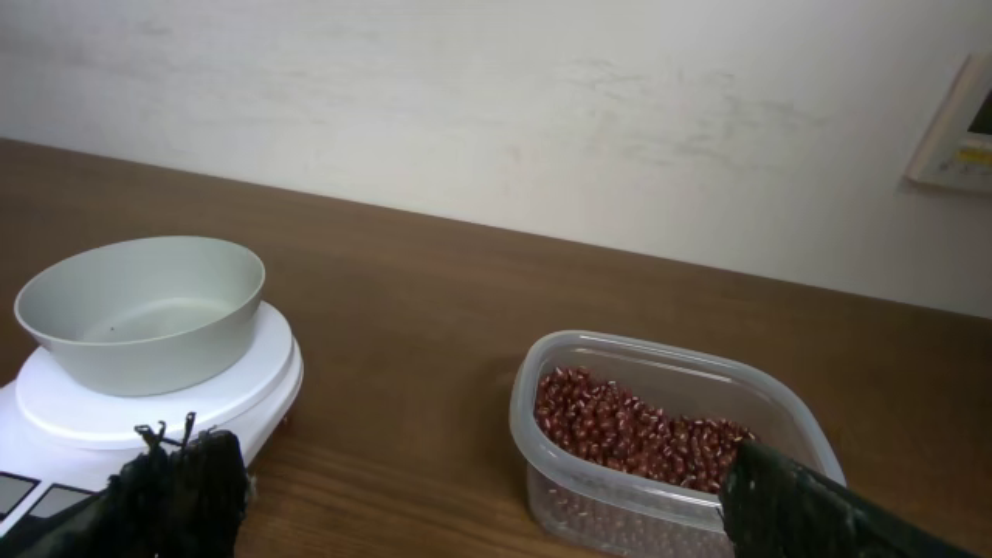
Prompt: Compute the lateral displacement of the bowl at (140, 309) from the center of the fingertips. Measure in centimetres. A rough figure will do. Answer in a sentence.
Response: The off-center distance of the bowl at (140, 309) from the gripper centerline is 23 centimetres to the left.

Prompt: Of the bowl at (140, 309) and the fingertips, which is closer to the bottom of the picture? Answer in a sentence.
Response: The fingertips are closer to the bottom edge than the bowl at (140, 309).

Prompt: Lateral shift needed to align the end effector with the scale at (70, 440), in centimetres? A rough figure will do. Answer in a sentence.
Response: Lining my fingers up with the scale at (70, 440) takes a sideways move of 21 centimetres to the left.

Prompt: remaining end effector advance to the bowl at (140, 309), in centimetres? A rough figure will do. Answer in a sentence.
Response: The bowl at (140, 309) lies ahead of the gripper tips, along the gripper axis, by 22 centimetres.

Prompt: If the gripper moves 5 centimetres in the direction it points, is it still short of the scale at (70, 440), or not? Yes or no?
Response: yes

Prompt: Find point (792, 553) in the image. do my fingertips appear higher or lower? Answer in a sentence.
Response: In the image, the fingertips appear higher than point (792, 553).

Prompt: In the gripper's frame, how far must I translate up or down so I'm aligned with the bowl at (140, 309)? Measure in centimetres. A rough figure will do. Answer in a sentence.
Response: For the arm to point straight at the bowl at (140, 309), its up/down shift in the gripper's own frame is 8 centimetres down.

